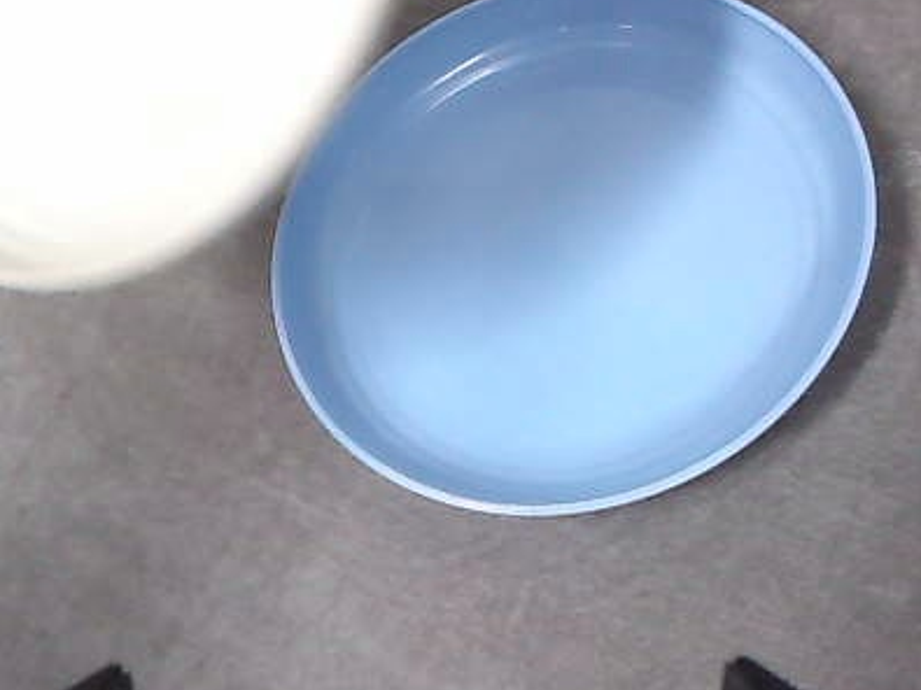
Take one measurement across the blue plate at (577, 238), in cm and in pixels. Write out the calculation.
Actual size ≈ 19.8 cm
Opposite edges: (283, 341), (865, 147)
Size in the image = √((865 - 283)² + (341 - 147)²) = 613 px
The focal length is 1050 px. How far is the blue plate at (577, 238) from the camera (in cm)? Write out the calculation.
Distance from the camera = focal length × actual size / size in the image = 1050 × 19.8 / 613 = 33.9 cm
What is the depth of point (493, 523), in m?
0.349
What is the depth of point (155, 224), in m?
0.295
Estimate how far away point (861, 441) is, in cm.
32.4
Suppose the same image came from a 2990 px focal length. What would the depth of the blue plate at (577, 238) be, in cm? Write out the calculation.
Distance from the camera = focal length × actual size / size in the image = 2990 × 19.8 / 613 = 96.6 cm
